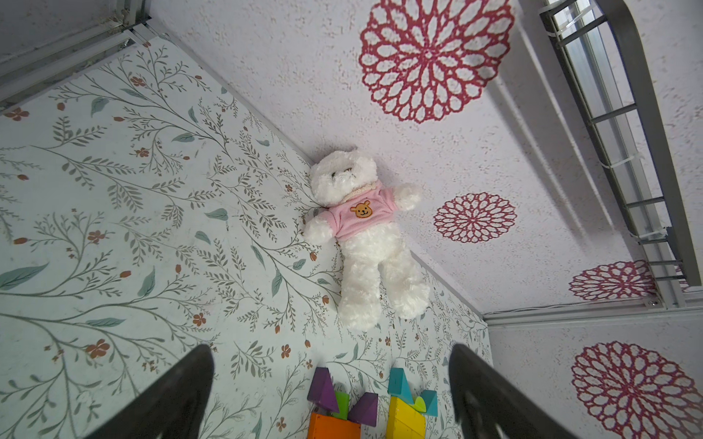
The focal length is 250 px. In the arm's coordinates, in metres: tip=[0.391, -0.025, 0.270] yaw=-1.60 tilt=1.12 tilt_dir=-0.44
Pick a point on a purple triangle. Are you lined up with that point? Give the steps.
Purple triangle: at (320, 395)
Spot straight below the gripper: (182, 359)
Error right in the picture ≈ 0.173 m
Error up in the picture ≈ -0.041 m
Picture right, in the arm's axes = (cos(yaw), sin(yaw)) = (cos(-1.60), sin(-1.60)) = (-0.029, -1.000)
Picture up, in the arm's axes = (-sin(yaw), cos(yaw)) = (1.000, -0.029)
Move = error right × picture right + error up × picture up = 0.173 × (-0.029, -1.000) + (-0.041) × (1.000, -0.029) = (-0.046, -0.172) m
Target = tip + move = (0.391, -0.025) + (-0.046, -0.172) = (0.345, -0.197) m
Length of the move = √((-0.046)² + (-0.172)²) = 0.178 m
Lined up (within 0.02 m)? 0.178 ≥ 0.02, so no
